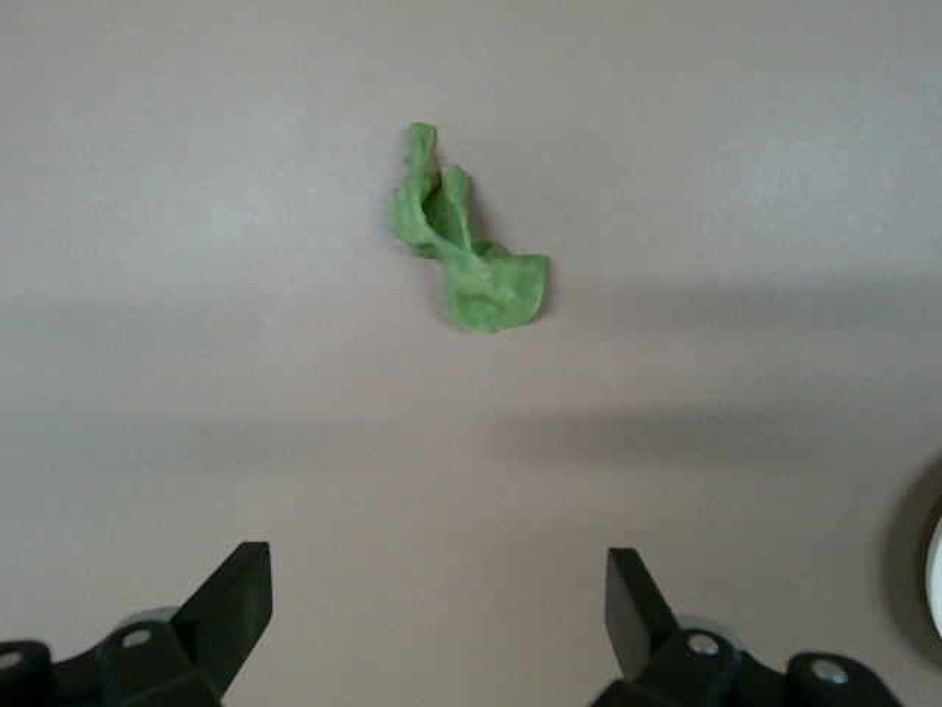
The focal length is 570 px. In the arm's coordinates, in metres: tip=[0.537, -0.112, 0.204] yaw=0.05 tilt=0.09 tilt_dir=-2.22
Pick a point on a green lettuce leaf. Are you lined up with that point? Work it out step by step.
Green lettuce leaf: pixel (495, 286)
Spot straight below the gripper: (480, 402)
Error right in the image ~ 0.012 m
Error up in the image ~ 0.078 m
Image right, in the arm's axes = (cos(yaw), sin(yaw)) = (cos(0.05), sin(0.05)) = (0.999, 0.050)
Image up, in the arm's axes = (-sin(yaw), cos(yaw)) = (-0.050, 0.999)
Move = error right * image right + error up * image up = 0.012 * (0.999, 0.050) + 0.078 * (-0.050, 0.999) = (0.008, 0.079) m
Goal = tip + move = (0.537, -0.112) + (0.008, 0.079) = (0.545, -0.033) m
Distance to move = sqrt(0.008**2 + 0.079**2) = 0.079 m
Lined up (within 0.02 m)? 0.079 >= 0.02, so no
